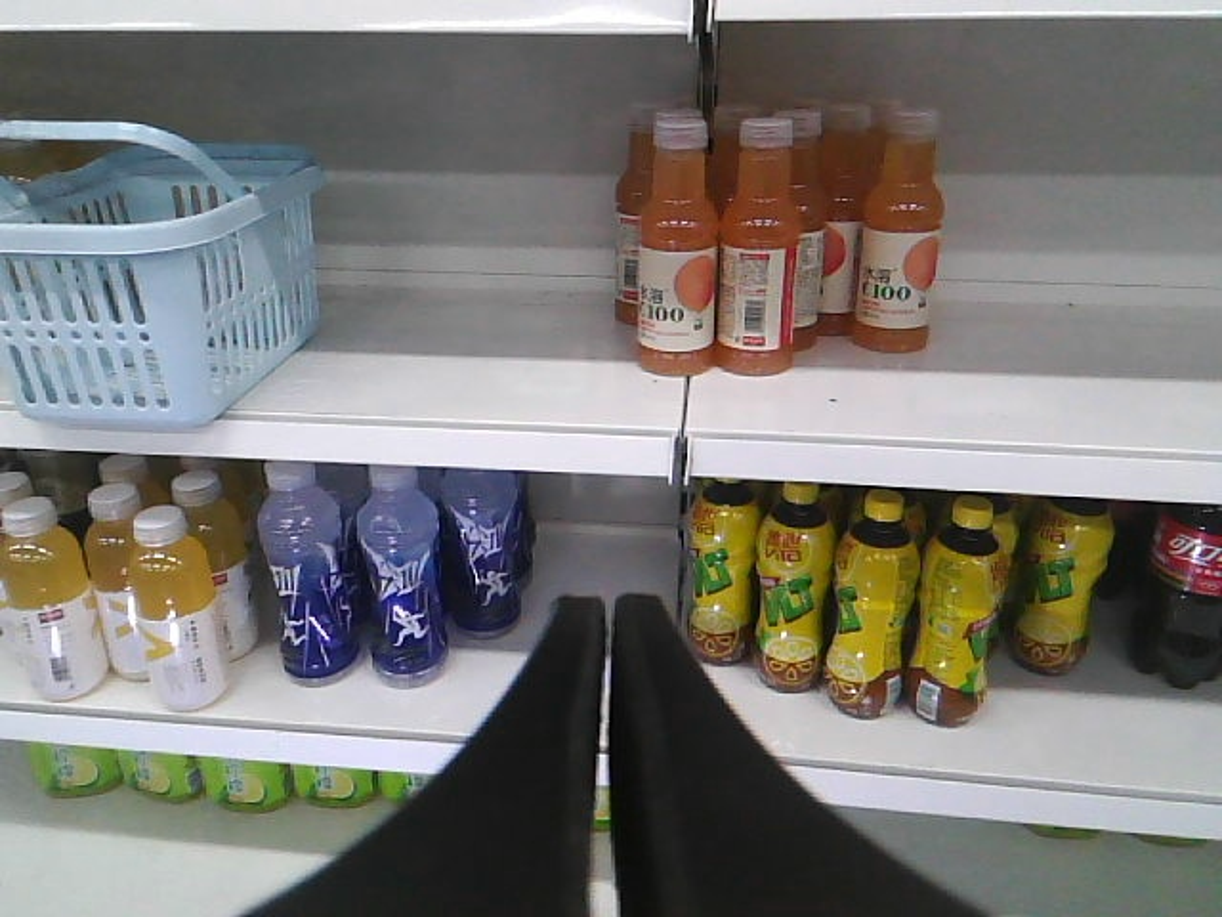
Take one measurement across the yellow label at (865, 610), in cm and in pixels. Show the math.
True size ≈ 5.5 cm
Endpoints: (837, 606), (905, 616)
Apparent size = √((905 − 837)² + (616 − 606)²) = 69 px
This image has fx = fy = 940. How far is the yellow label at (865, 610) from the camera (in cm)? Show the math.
Distance from the camera = focal length × true size / apparent size = 940 × 5.5 / 69 = 74.9 cm
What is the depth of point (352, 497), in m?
0.862
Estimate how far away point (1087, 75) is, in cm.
86.0
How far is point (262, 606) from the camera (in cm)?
95.2
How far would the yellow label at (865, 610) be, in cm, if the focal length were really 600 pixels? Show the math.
Distance from the camera = focal length × true size / apparent size = 600 × 5.5 / 69 = 47.8 cm
